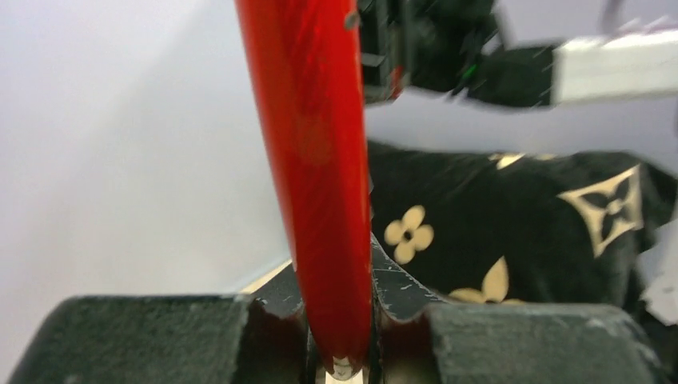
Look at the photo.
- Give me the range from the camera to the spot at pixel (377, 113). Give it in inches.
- About 36 inches
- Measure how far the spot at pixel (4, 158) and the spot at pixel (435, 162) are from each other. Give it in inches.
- About 28 inches
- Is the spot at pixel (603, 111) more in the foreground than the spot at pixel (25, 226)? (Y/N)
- N
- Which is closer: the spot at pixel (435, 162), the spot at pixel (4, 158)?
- The spot at pixel (4, 158)
